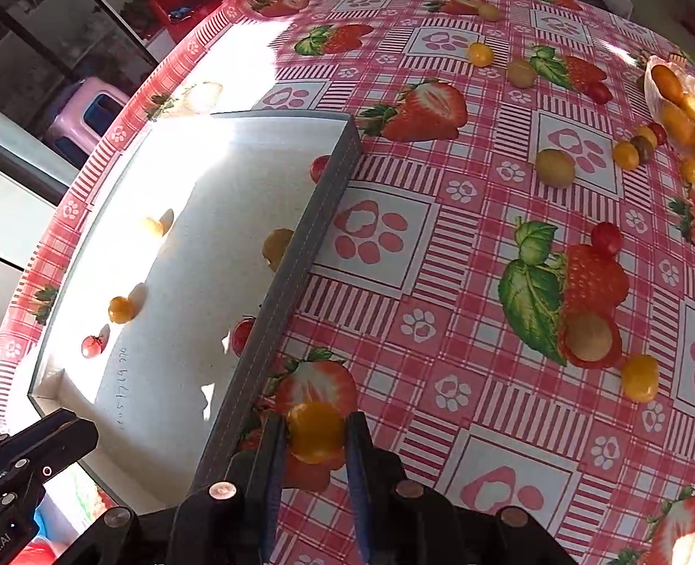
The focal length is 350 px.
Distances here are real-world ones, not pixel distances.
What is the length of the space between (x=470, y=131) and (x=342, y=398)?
20.7 centimetres

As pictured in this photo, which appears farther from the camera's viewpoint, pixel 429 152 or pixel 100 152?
pixel 100 152

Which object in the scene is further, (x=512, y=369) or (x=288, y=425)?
(x=512, y=369)

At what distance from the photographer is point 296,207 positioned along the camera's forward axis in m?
0.235

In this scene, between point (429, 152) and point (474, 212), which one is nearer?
point (474, 212)

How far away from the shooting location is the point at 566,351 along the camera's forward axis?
16.2 cm

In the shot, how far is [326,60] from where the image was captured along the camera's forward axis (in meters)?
0.313

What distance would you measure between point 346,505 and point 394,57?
1.207 feet

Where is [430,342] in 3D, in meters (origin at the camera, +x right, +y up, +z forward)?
(0.045, -0.031, 0.183)

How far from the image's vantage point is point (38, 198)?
3.045 feet

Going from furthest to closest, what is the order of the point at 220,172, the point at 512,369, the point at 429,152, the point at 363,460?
1. the point at 220,172
2. the point at 429,152
3. the point at 512,369
4. the point at 363,460

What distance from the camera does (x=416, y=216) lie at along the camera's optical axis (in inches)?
8.48

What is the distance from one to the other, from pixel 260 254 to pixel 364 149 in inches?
4.29

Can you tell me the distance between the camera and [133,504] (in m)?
0.155

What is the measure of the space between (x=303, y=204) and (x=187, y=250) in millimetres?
95

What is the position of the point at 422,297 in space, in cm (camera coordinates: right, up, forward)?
(4.2, -0.8, 19.4)

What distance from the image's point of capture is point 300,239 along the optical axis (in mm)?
194

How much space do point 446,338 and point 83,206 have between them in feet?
1.140

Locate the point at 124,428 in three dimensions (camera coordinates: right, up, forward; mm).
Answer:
(-163, -102, 201)

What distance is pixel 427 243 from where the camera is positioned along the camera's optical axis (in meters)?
0.206

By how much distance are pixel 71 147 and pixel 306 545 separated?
1615 millimetres

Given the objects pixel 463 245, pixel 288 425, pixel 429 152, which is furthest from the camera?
pixel 429 152

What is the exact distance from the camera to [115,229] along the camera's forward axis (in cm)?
27.7
